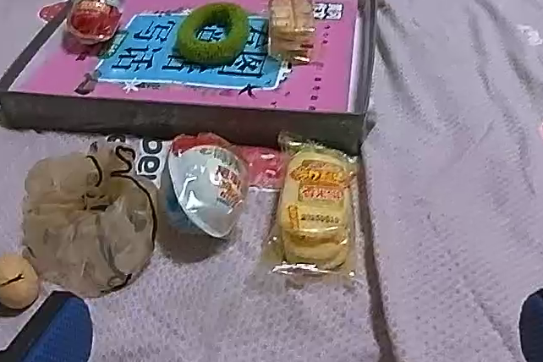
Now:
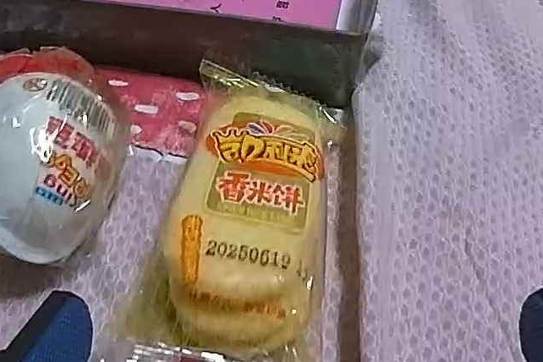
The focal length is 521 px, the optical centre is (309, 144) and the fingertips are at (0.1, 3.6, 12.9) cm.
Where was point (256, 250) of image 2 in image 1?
[323, 216]
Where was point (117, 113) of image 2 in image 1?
[244, 164]
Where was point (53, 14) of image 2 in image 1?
[169, 113]
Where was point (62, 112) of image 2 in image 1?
[223, 163]
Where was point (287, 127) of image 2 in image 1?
[329, 165]
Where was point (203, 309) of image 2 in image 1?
[301, 245]
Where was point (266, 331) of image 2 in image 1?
[331, 253]
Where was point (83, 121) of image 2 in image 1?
[232, 167]
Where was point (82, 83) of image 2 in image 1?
[227, 149]
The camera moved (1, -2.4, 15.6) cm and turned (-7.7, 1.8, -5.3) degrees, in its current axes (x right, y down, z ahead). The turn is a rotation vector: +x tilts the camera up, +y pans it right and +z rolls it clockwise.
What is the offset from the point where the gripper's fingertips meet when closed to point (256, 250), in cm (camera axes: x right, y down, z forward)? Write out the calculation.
Match in image 1: (323, 216)
Lens distortion: small
Corrected for the turn = (323, 216) rotated by (7.7, -1.8, 5.3) degrees = (303, 146)
Parallax in y = 146 - 250 = -104 px
Pixels from centre = 146 - 144 = 2 px
Depth = (focal length * move down - pixels from centre * move ahead) / parallax = (521 * (-2.4) - 2 * 15.6) / (-104) = (-1250.4 - 31.2) / (-104) = -1281.6 / (-104) = 12.3 cm
Right of the camera = (x - centre x) * depth / focal length = (256 - 309) * 12.3 / 521 = -1.3 cm
Down from the camera = (y - centre y) * depth / focal length = (250 - 144) * 12.3 / 521 = 2.5 cm
Offset = (right, down, depth) - fingertips = (-1.3, 2.5, 12.3) - (0.1, 3.6, 12.9) = (-1.4, -1.1, -0.6) cm
Is that point where the fingertips would close? maybe
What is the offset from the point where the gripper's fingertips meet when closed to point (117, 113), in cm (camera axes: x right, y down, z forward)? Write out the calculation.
Match in image 1: (244, 164)
Lens distortion: too large to triangulate
Depth by eye: about 14.8 cm
Right of the camera: about -5.7 cm
Down from the camera: about -0.9 cm
Offset = (right, down, depth) - fingertips = (-5.7, -0.9, 14.8) - (0.1, 3.6, 12.9) = (-5.8, -4.5, 1.9) cm
Is that point where the fingertips would close? no
